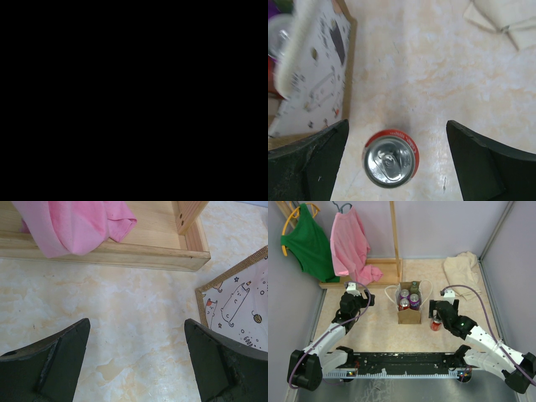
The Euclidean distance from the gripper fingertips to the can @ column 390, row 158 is 4 cm.
